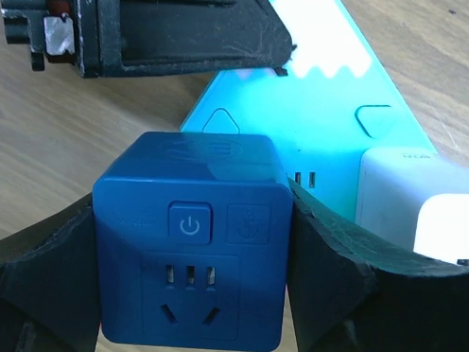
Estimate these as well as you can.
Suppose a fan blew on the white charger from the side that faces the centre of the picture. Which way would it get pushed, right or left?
right
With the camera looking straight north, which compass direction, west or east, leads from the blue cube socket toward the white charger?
east
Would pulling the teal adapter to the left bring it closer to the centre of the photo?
yes
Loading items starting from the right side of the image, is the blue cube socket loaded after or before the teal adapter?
after
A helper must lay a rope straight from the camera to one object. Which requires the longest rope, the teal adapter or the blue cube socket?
the teal adapter
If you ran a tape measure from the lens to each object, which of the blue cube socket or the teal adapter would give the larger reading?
the teal adapter
